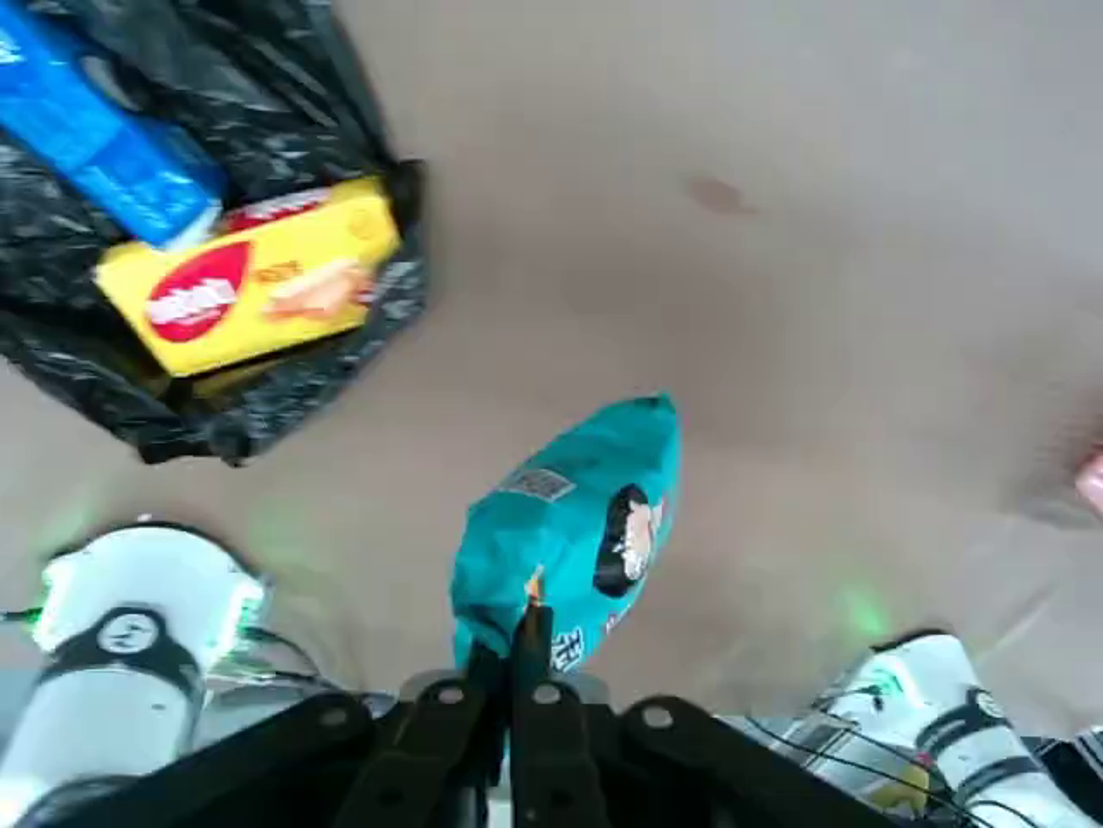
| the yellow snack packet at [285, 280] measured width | 10.0 cm |
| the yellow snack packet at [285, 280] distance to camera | 47.2 cm |
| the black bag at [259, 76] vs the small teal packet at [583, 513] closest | The small teal packet |
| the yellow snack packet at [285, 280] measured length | 20.1 cm |
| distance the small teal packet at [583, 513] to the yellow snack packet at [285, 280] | 38.5 cm |
